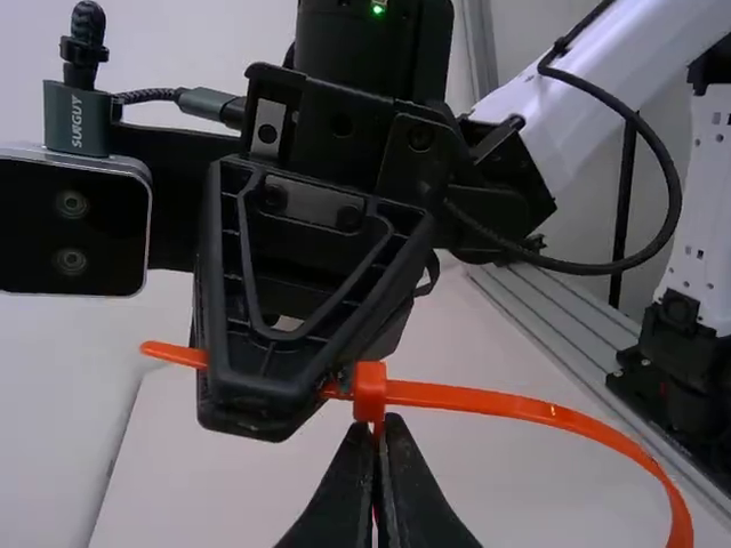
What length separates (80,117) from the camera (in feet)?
0.445

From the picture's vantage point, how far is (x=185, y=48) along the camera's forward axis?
691 millimetres

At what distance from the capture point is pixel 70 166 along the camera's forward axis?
128 millimetres

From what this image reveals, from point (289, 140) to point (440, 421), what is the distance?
0.535m

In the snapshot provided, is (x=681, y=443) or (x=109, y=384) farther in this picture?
(x=109, y=384)

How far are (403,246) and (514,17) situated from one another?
870mm

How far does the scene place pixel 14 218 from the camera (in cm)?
12.8

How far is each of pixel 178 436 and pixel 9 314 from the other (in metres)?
0.295

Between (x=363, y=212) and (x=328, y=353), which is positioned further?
(x=363, y=212)

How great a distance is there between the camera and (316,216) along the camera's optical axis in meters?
0.127

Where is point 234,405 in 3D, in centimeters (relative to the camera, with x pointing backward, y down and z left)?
(-7.2, 2.1, 2.3)

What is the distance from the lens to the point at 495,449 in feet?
1.812

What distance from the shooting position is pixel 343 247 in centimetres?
12.4

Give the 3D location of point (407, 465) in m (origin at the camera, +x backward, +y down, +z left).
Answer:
(-0.070, 0.029, -0.005)

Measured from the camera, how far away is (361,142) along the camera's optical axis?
14.7 centimetres

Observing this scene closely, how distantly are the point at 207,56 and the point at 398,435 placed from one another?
0.778 meters

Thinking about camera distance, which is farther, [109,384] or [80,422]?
[109,384]
